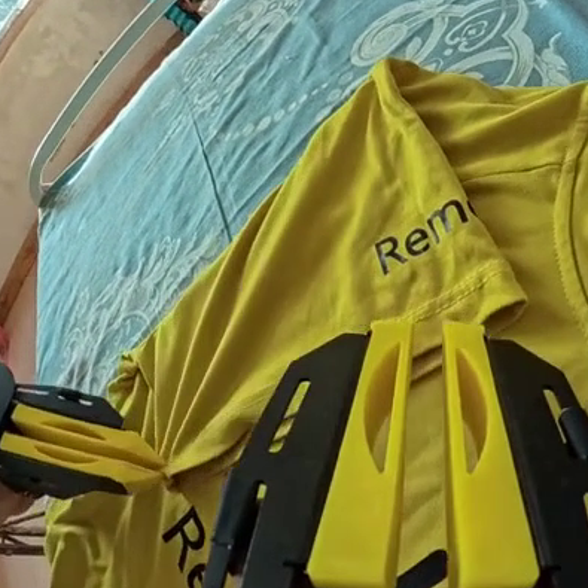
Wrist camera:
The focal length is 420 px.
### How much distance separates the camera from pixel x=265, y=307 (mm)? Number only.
333

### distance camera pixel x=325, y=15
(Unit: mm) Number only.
494

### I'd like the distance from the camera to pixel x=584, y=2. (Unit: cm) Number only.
25

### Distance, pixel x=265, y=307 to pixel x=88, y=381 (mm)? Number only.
353

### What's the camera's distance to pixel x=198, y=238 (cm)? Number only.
47

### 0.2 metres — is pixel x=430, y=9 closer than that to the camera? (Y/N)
N.

